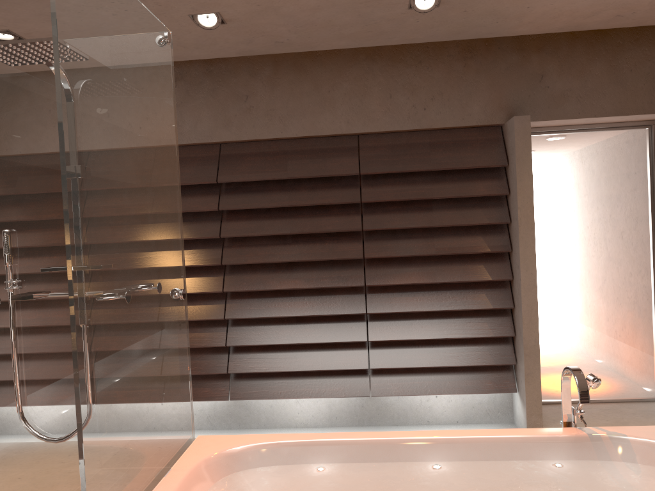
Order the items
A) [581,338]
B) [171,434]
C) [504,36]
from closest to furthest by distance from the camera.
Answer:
[171,434] < [504,36] < [581,338]

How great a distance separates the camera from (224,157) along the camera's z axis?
13.1 ft

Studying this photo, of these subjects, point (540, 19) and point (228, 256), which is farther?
point (228, 256)

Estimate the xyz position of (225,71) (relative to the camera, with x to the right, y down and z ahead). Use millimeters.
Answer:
(-710, -1209, 3949)

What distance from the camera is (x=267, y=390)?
3946 mm

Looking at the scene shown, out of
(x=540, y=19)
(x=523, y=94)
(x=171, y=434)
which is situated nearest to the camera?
(x=171, y=434)

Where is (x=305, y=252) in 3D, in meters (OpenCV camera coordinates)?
(-0.15, 0.05, 3.89)

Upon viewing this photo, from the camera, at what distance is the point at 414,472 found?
6.99 feet

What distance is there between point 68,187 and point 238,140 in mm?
2555

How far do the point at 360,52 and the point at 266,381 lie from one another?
237 cm

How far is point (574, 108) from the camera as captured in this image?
3.78 meters

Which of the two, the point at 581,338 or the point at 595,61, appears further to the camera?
the point at 581,338

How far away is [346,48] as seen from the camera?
3.63 m

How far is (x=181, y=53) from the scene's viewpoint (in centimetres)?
357

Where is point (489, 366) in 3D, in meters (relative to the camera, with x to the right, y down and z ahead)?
(1.11, 0.83, 3.88)

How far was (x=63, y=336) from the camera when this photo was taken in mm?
2426

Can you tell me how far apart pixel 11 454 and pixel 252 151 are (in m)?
2.35

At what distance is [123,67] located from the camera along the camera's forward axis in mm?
1868

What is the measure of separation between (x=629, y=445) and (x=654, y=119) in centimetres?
270

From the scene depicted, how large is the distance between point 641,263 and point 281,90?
283 centimetres

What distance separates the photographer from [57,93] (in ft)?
4.86

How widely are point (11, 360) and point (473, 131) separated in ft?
10.0

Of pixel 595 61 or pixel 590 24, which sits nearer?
pixel 590 24
